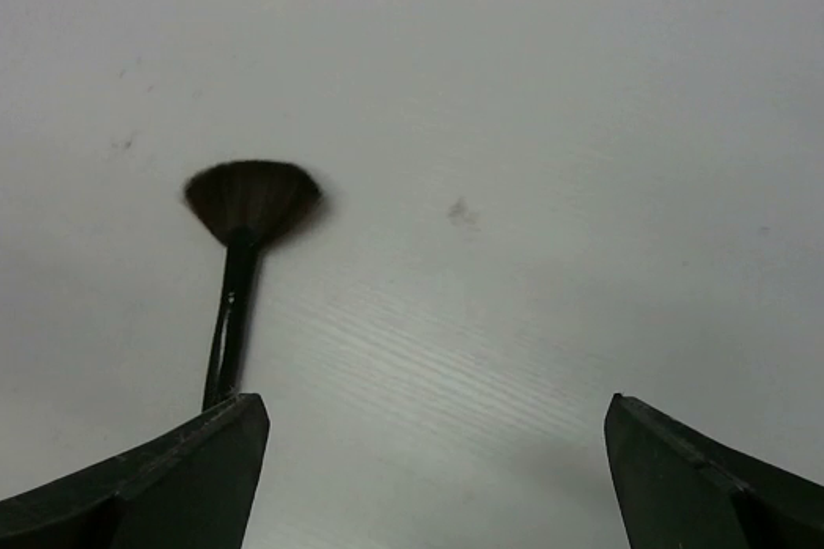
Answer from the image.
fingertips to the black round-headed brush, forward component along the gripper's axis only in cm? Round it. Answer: roughly 16 cm
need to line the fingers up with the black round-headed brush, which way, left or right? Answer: left
